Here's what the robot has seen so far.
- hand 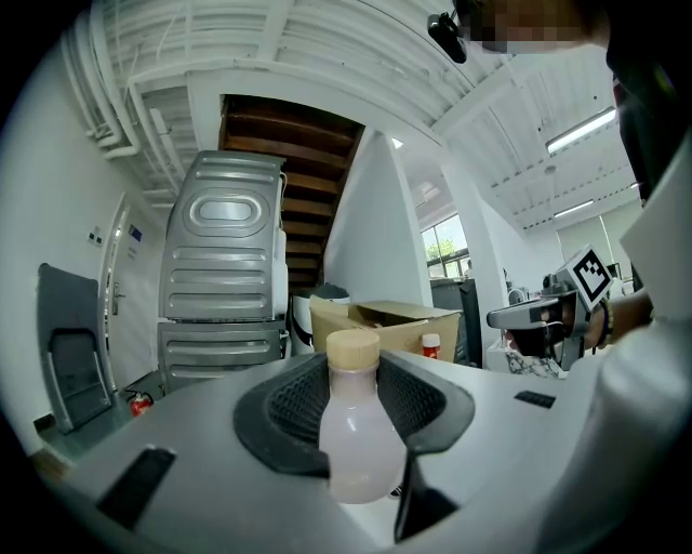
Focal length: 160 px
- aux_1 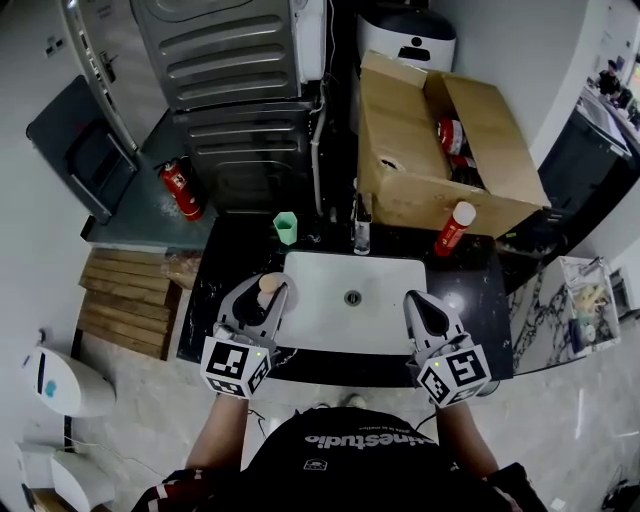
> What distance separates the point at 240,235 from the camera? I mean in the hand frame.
2.0 feet from the camera.
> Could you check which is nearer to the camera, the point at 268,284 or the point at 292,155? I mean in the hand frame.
The point at 268,284, it seems.
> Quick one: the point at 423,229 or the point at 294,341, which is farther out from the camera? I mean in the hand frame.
It's the point at 423,229.
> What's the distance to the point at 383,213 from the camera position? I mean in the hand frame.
4.2 feet, roughly.
